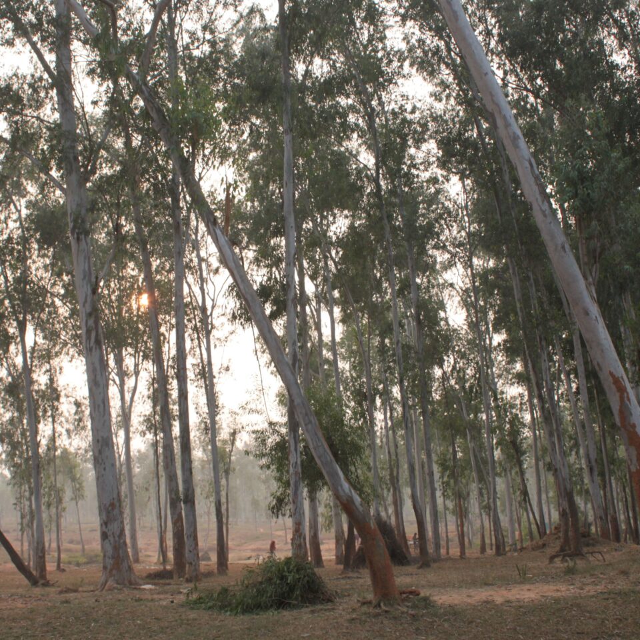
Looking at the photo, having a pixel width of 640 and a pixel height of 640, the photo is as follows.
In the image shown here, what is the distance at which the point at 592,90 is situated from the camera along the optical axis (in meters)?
16.4

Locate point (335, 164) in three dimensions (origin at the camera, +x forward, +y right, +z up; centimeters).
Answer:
(1958, 46, 461)

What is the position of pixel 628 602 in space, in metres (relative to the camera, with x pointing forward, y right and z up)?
(7.43, 3.47, -3.17)

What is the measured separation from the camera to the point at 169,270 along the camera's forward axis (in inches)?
941

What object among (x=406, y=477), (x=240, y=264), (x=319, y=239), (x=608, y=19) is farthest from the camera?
(x=406, y=477)

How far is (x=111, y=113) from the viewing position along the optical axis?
15.3 metres

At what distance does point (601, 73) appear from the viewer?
53.3ft

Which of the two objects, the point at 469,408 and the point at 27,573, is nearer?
the point at 27,573

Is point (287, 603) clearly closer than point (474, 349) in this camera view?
Yes

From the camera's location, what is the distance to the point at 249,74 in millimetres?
15594

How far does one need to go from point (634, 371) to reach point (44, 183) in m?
16.5

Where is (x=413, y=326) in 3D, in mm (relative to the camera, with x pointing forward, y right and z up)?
(30141, 4238, -289)

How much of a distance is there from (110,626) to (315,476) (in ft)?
31.4

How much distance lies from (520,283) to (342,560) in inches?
408

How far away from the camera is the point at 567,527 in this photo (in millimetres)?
15617

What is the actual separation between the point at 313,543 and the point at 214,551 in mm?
38590

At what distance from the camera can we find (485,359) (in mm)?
27625

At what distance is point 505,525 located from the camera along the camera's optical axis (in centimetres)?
5816

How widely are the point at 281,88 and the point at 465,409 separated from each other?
1526cm

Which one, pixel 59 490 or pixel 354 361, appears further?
pixel 59 490

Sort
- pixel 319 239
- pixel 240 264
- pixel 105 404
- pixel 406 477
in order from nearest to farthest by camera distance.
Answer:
pixel 240 264
pixel 105 404
pixel 319 239
pixel 406 477

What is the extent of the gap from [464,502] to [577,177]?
32.9 meters

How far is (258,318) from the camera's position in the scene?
26.4ft
